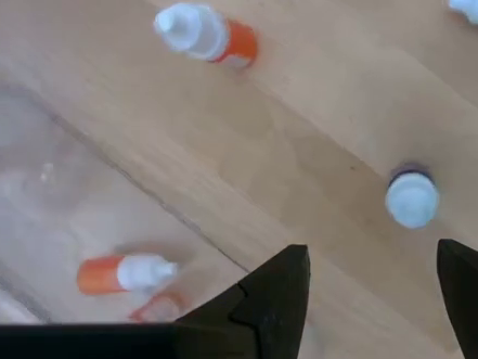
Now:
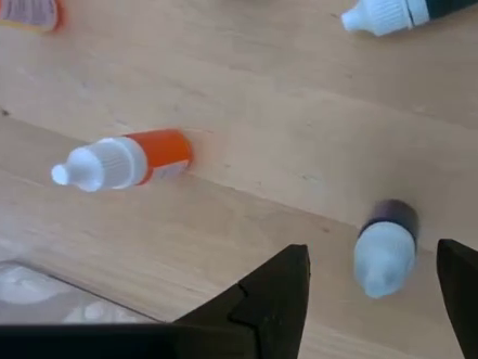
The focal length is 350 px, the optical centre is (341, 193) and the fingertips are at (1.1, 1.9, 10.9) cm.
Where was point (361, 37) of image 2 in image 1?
[454, 18]
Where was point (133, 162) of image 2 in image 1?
[220, 40]
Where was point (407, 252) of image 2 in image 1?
[433, 201]
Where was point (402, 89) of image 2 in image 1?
[465, 74]
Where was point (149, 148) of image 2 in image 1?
[233, 33]
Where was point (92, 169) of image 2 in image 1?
[190, 29]
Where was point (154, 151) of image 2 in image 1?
[234, 39]
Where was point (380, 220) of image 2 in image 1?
[413, 171]
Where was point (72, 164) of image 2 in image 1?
[179, 14]
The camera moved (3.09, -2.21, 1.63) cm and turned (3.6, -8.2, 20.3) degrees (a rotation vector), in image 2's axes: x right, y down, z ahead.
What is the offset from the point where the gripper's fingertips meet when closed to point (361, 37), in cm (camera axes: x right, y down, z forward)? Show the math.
Same point in image 1: (454, 18)
Lens distortion: small
With the camera's turn undone = (454, 18) rotated by (-3.6, 8.2, -20.3) degrees = (440, 0)
Parallax in x = 440 - 361 = 79 px
Pixels from centre = 440 - 341 = 99 px
Depth = (focal length · move right - pixels from centre · move ahead) / parallax = (350 · 3.09 - 99 · 1.63) / 79 = (1081.5 - 161.37) / 79 = 920.13 / 79 = 11.6 cm
Right of the camera = (x - centre x) · depth / focal length = (361 - 341) · 11.6 / 350 = 0.7 cm
Down from the camera = (y - centre y) · depth / focal length = (37 - 193) · 11.6 / 350 = -5.2 cm
Offset = (right, down, depth) - fingertips = (0.7, -5.2, 11.6) - (1.1, 1.9, 10.9) = (-0.4, -7.1, 0.7) cm
Would the fingertips close on that exact spot? no
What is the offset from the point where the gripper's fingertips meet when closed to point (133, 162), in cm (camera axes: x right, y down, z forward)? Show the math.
Same point in image 1: (220, 40)
Lens distortion: small
With the camera's turn undone = (220, 40) rotated by (-3.6, 8.2, -20.3) degrees = (237, 111)
Parallax in x = 237 - 133 = 104 px
Pixels from centre = 237 - 341 = -104 px
Depth = (focal length · move right - pixels from centre · move ahead) / parallax = (350 · 3.09 - (-104) · 1.63) / 104 = (1081.5 - (-169.52)) / 104 = 1251.02 / 104 = 12.0 cm
Right of the camera = (x - centre x) · depth / focal length = (133 - 341) · 12.0 / 350 = -7.1 cm
Down from the camera = (y - centre y) · depth / focal length = (162 - 193) · 12.0 / 350 = -1.1 cm
Offset = (right, down, depth) - fingertips = (-7.1, -1.1, 12.0) - (1.1, 1.9, 10.9) = (-8.2, -3.0, 1.1) cm
Would the fingertips close on that exact spot? no
